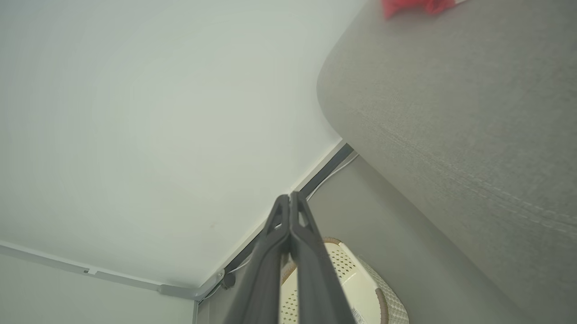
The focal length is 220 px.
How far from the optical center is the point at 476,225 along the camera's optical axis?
0.170m

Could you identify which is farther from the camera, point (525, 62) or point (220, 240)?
point (220, 240)

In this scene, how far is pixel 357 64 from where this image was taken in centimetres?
32.8

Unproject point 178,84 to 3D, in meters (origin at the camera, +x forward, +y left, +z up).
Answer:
(0.549, 0.274, 0.238)

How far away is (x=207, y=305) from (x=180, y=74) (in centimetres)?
98.4

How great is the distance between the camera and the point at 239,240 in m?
0.926

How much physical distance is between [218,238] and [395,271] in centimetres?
65.6

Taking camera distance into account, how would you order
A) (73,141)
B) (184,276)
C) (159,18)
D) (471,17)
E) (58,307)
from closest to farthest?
(471,17)
(159,18)
(73,141)
(58,307)
(184,276)

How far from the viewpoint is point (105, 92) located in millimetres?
517

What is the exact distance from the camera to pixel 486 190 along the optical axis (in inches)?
6.10

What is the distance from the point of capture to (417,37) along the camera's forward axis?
0.777 ft

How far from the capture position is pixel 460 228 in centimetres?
19.1

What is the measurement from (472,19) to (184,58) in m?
0.550

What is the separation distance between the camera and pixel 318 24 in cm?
54.9

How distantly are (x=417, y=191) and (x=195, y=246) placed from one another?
2.823 ft

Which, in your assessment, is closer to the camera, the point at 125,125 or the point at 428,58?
the point at 428,58

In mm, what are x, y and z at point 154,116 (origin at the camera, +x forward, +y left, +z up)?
(577, 351, 165)

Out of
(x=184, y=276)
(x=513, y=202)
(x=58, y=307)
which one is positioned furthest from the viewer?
(x=184, y=276)

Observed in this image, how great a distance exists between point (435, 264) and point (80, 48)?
0.876m

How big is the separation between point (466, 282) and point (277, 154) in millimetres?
568

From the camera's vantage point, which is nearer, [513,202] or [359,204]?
[513,202]

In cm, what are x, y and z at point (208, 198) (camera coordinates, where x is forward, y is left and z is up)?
(76.8, 27.4, -6.7)

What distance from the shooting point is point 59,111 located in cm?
51.0
